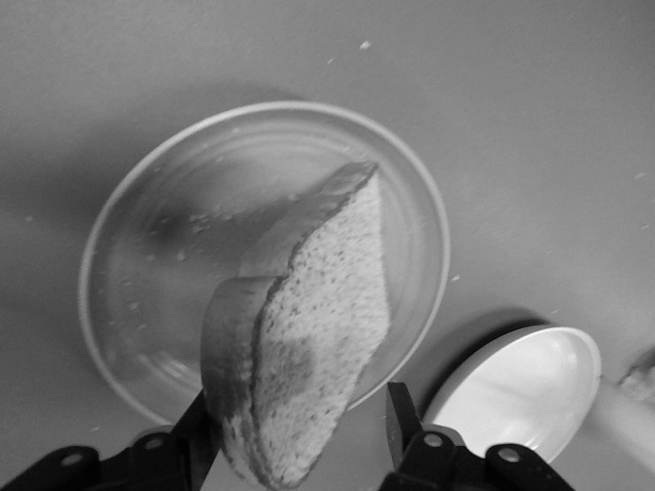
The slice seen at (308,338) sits 0.156 m from the camera.
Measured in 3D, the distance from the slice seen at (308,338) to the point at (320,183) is 0.097 m.
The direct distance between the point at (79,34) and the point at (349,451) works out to 0.327 m.
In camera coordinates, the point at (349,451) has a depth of 0.326 m.
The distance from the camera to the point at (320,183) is 0.221 m.
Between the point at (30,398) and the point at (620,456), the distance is 0.691 m.
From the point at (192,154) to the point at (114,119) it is 0.037 m.
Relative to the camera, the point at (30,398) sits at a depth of 0.211 m.
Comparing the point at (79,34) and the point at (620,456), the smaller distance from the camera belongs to the point at (79,34).
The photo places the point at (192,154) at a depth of 0.185 m.
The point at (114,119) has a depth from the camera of 0.179 m.
